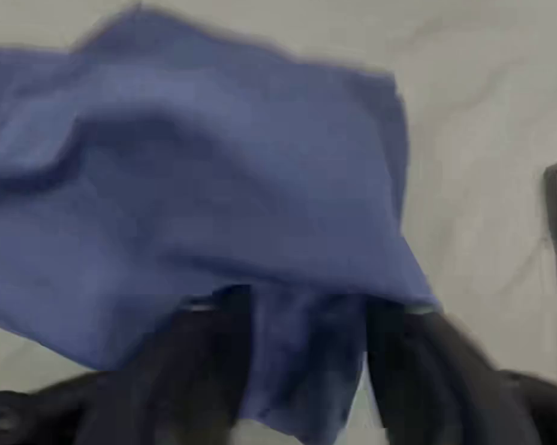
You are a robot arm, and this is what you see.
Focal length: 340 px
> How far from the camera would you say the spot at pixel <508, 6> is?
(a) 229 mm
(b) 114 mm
a
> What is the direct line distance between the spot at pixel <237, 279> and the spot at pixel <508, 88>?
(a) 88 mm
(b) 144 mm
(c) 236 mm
c
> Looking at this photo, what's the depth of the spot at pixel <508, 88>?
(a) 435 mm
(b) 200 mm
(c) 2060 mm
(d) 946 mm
b
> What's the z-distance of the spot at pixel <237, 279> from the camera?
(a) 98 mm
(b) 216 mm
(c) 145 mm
a
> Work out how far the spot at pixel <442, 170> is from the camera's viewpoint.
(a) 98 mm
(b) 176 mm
b
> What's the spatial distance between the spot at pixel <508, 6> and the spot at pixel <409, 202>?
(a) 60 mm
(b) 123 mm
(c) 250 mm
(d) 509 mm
c
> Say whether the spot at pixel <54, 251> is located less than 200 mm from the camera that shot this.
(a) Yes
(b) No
a
